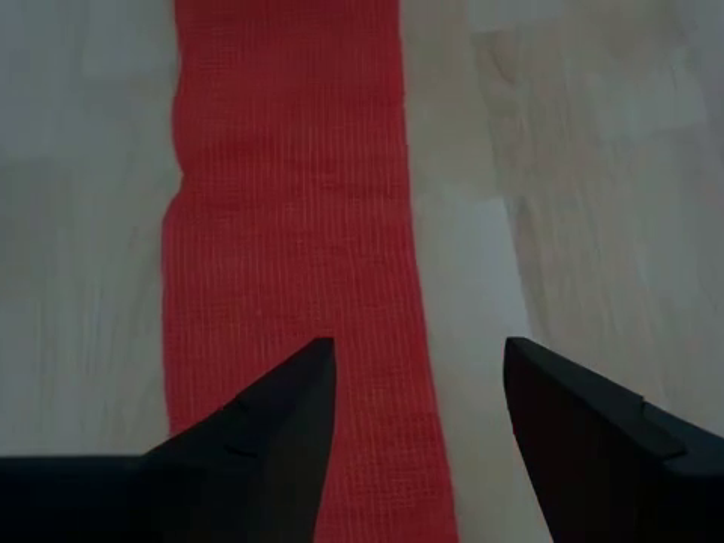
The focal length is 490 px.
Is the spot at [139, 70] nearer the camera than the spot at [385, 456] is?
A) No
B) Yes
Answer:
A) No
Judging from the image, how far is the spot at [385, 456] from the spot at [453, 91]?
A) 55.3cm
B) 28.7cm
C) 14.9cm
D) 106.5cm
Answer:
C) 14.9cm
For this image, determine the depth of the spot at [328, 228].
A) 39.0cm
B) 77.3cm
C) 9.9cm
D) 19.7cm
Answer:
D) 19.7cm
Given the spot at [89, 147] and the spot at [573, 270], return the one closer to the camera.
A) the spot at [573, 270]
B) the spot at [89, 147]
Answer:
A) the spot at [573, 270]
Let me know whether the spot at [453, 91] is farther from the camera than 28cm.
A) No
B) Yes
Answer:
A) No
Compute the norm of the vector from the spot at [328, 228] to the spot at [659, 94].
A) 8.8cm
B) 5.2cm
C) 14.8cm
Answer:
C) 14.8cm
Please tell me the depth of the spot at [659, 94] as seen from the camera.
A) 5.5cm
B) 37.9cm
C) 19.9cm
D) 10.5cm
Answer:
C) 19.9cm
